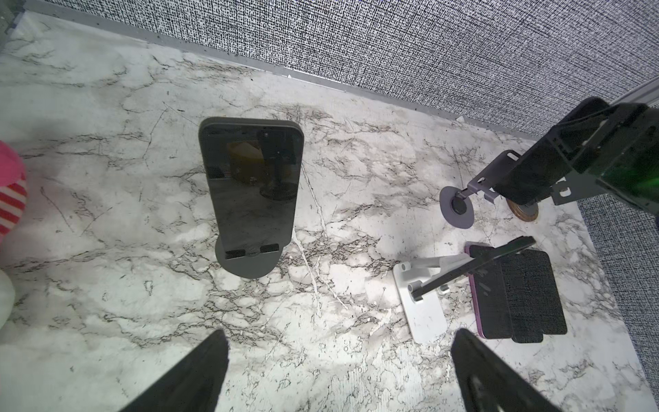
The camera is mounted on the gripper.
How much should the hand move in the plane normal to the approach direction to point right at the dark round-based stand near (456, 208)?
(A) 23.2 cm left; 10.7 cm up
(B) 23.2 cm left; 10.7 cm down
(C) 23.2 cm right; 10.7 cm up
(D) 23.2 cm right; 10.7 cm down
(D)
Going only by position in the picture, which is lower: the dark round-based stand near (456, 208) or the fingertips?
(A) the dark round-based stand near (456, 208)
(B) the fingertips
(B)
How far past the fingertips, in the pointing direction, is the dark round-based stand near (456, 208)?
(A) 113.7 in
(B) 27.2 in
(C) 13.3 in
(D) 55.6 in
(C)
